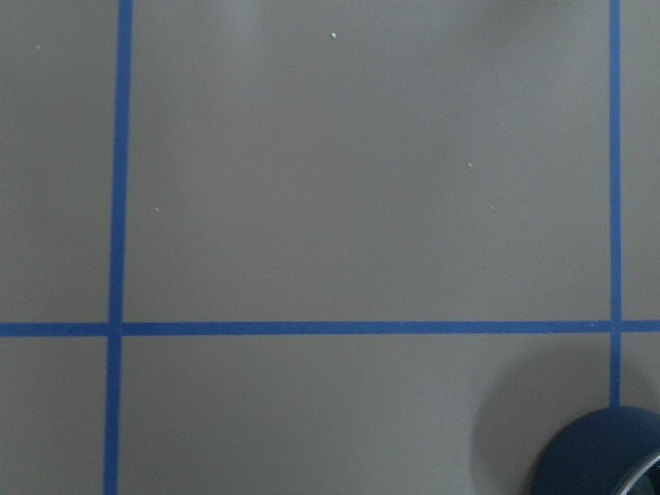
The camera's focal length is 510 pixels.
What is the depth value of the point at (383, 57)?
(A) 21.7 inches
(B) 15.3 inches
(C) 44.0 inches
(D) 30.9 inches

B

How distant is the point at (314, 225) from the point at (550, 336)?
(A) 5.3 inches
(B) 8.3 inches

B

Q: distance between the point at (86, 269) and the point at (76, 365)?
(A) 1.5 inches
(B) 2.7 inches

B

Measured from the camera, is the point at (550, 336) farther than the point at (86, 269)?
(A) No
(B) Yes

B

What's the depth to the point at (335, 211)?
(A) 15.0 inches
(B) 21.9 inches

A

